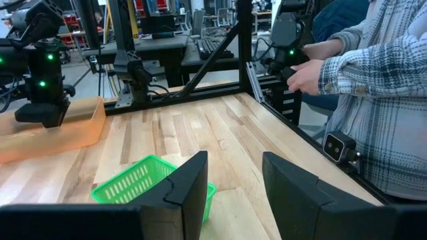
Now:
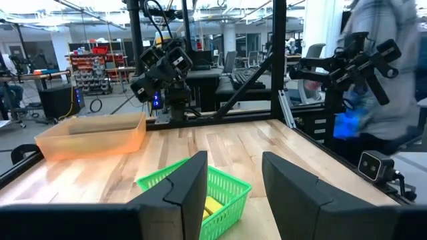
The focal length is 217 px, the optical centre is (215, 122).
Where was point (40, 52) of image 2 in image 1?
out of view
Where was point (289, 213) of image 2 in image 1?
on the gripper
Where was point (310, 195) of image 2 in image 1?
on the gripper
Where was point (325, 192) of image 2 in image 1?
on the gripper
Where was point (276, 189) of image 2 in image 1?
on the gripper
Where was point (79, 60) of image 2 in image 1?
hidden
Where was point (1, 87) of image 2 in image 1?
out of view
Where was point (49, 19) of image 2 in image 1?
out of view
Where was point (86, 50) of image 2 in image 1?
hidden
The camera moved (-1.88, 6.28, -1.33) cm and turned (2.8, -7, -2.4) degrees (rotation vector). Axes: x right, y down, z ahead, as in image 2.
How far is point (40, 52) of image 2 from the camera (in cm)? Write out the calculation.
In image 1: out of view, so can't triangulate
Estimated depth ~ 331.7 cm
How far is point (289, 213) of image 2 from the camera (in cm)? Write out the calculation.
In image 1: it moves with the camera, so can't triangulate
Estimated depth ~ 7.5 cm
